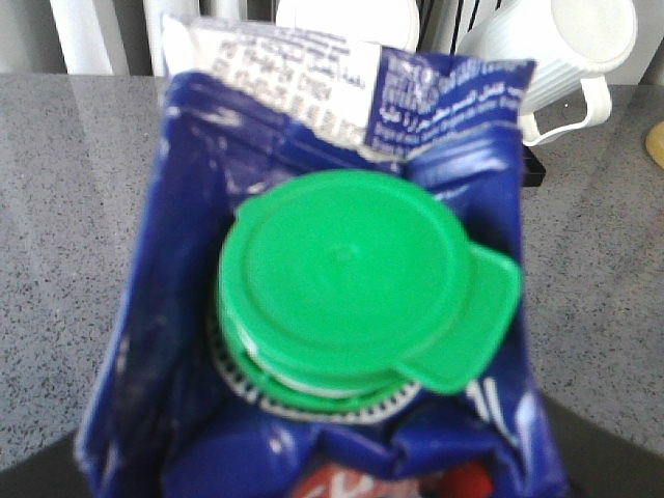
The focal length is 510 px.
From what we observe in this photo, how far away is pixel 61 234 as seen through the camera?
0.351 m

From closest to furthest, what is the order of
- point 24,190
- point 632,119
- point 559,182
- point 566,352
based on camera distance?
1. point 566,352
2. point 24,190
3. point 559,182
4. point 632,119

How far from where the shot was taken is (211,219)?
0.075 meters

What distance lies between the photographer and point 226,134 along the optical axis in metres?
0.077

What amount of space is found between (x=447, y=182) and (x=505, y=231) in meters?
0.013

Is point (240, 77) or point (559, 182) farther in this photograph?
point (559, 182)

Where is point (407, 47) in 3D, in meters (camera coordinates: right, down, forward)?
(0.045, -0.109, 0.311)

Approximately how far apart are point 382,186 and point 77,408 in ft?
0.834

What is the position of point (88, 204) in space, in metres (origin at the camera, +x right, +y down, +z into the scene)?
(-0.179, -0.015, 0.375)

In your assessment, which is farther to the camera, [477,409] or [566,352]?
[566,352]

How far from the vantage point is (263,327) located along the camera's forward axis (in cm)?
6.3

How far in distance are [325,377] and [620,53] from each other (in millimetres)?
341

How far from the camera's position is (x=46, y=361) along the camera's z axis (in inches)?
11.04

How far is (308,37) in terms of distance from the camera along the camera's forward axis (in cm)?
8.4

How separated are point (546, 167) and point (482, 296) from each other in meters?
0.423

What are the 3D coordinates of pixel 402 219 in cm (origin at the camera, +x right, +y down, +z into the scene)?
(1.0, -0.1, 7.1)

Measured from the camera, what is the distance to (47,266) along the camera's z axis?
0.330 meters

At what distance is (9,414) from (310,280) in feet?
0.865

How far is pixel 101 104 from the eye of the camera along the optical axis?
47.8 cm

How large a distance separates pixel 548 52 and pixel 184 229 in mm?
312

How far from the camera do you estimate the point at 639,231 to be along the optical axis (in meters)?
0.394

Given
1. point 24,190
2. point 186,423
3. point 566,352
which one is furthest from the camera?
point 24,190

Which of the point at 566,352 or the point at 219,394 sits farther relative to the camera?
the point at 566,352
